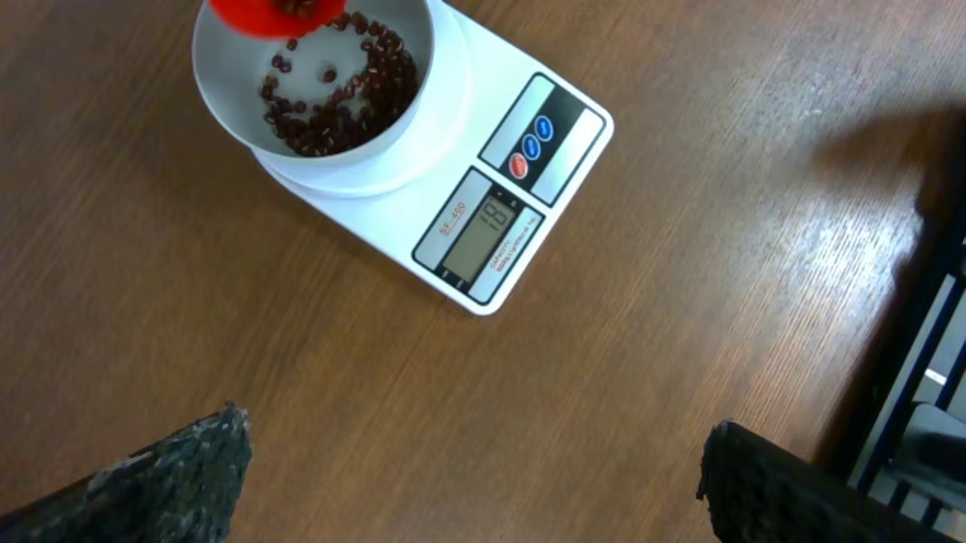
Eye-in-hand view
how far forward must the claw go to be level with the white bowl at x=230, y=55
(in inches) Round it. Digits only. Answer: 8
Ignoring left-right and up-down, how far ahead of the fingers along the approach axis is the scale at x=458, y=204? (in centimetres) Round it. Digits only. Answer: 21
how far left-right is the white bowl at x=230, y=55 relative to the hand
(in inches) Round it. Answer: left: 5
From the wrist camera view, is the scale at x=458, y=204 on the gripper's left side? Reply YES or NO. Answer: YES
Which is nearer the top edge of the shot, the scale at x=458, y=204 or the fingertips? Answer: the scale at x=458, y=204
